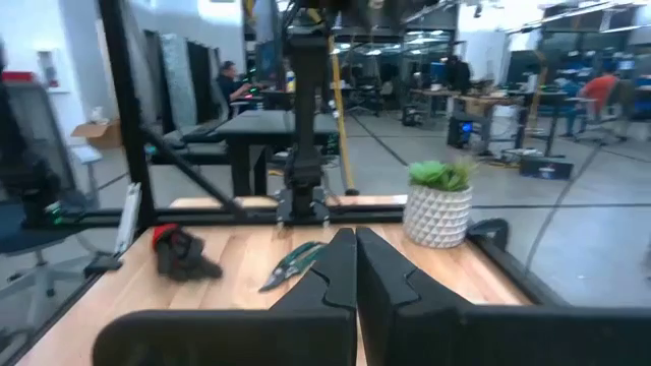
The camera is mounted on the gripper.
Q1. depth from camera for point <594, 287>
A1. 196.5 cm.

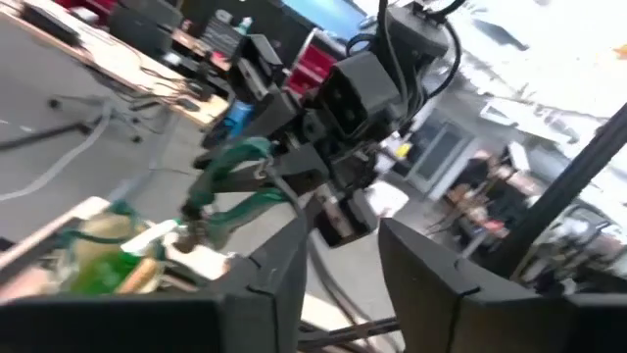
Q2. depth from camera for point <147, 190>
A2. 227.4 cm.

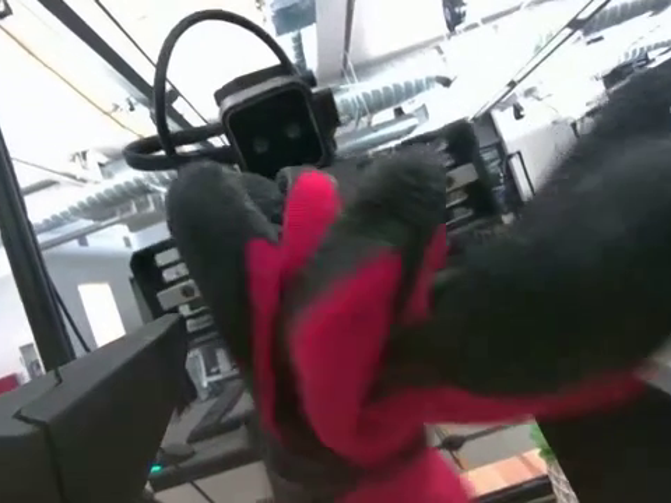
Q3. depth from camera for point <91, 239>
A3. 552.8 cm.

